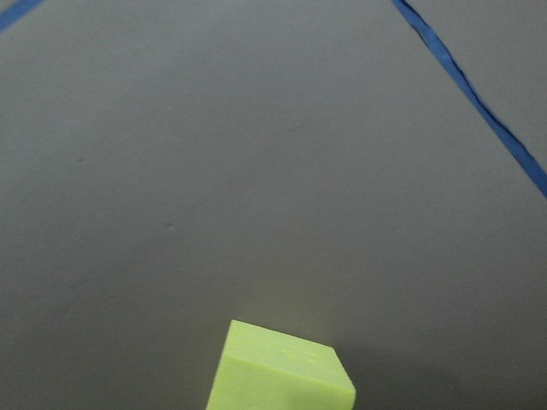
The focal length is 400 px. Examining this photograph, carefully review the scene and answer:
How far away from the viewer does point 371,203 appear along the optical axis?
0.787 ft

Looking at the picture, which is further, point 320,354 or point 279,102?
point 279,102

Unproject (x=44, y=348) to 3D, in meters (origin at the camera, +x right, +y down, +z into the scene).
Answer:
(-0.134, 0.082, 0.231)

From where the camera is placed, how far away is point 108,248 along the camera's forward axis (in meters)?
0.234

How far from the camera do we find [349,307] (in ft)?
0.778

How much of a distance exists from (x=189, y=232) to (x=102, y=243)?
0.051m

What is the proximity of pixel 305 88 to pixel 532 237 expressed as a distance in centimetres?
16.6

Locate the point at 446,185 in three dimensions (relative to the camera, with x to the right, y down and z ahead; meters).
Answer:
(0.105, -0.013, 0.242)

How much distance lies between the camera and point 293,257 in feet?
0.778

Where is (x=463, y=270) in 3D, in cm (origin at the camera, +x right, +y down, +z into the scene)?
(11.5, 3.8, 24.0)

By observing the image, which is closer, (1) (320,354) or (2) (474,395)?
(1) (320,354)

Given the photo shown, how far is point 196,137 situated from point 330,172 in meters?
0.083

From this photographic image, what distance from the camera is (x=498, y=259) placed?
0.241m

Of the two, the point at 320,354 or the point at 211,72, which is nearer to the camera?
the point at 320,354

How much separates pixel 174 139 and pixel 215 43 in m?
0.064

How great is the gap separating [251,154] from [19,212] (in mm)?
141

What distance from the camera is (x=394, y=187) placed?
0.241 meters

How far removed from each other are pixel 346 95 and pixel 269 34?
0.060 metres

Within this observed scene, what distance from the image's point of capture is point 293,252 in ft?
0.779

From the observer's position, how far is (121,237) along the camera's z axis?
0.235 m

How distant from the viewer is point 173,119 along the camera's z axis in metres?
0.238
